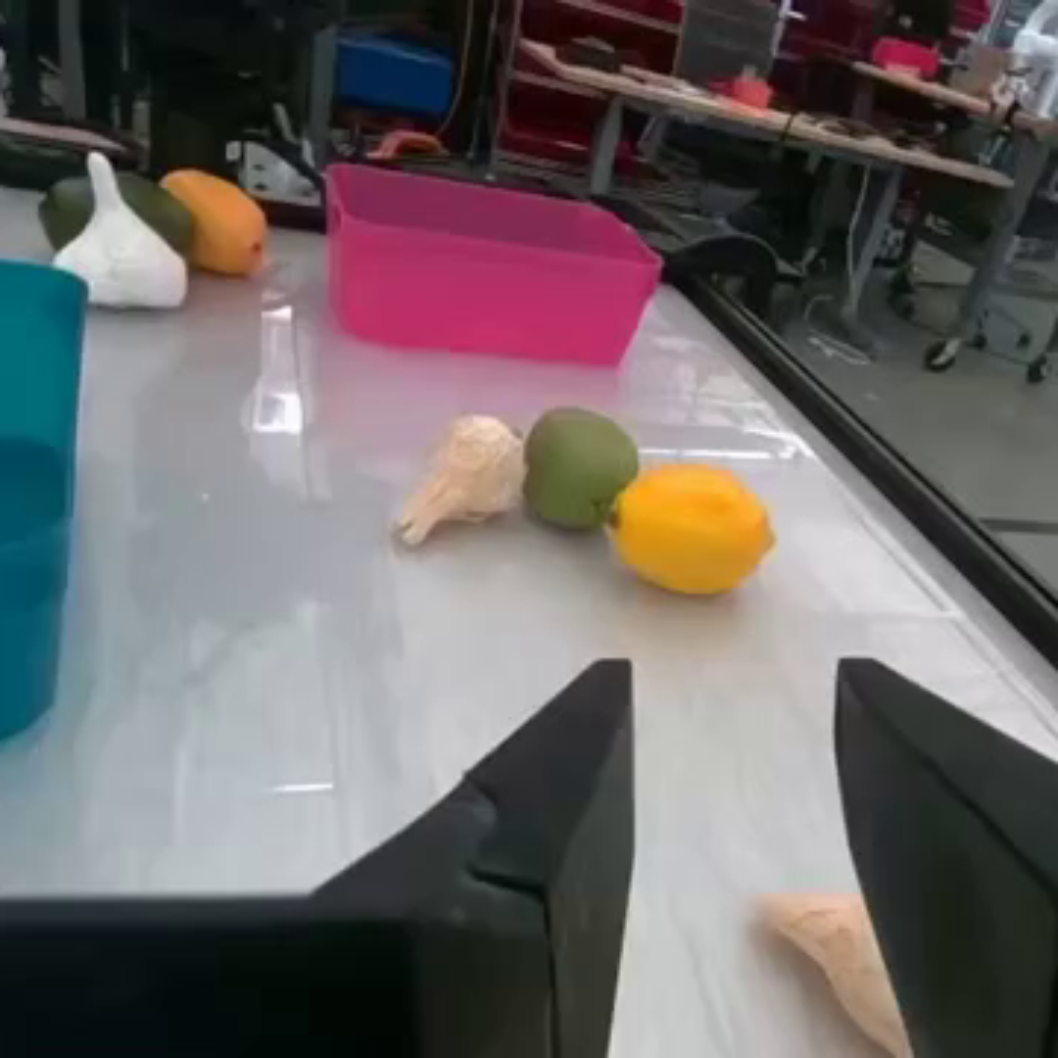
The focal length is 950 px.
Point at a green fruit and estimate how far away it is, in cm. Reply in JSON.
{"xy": [583, 454], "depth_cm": 39.4}
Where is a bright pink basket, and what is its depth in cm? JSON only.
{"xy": [477, 268], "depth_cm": 51.5}
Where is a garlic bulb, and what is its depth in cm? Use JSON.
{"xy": [130, 268], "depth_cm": 47.0}
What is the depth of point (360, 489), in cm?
39.4
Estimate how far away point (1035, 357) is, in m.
3.957
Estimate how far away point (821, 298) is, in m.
3.961
